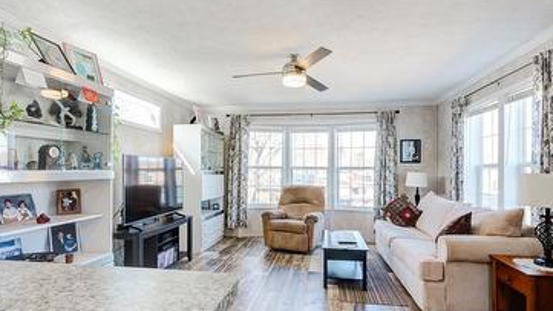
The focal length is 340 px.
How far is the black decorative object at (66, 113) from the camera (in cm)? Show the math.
Endpoints: (70, 93), (70, 127)
Actual size ~ 28.9 cm
Size in pixels = 127 - 93 = 34 px
Depth = focal length * actual size / size in pixels = 340 * 28.9 / 34 = 289.0 cm
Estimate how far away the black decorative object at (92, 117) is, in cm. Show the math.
Endpoints: (92, 104), (91, 132)
Actual size ~ 25.1 cm
Size in pixels = sqrt((92 - 91)**2 + (132 - 104)**2) = 28 px
Depth = focal length * actual size / size in pixels = 340 * 25.1 / 28 = 304.8 cm
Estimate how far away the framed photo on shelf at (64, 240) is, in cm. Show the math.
Endpoints: (64, 223), (64, 254)
Actual size ~ 26.1 cm
Size in pixels = 254 - 223 = 31 px
Depth = focal length * actual size / size in pixels = 340 * 26.1 / 31 = 286.3 cm
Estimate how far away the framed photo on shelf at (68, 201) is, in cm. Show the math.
Endpoints: (68, 188), (68, 214)
Actual size ~ 22.8 cm
Size in pixels = 214 - 188 = 26 px
Depth = focal length * actual size / size in pixels = 340 * 22.8 / 26 = 298.2 cm
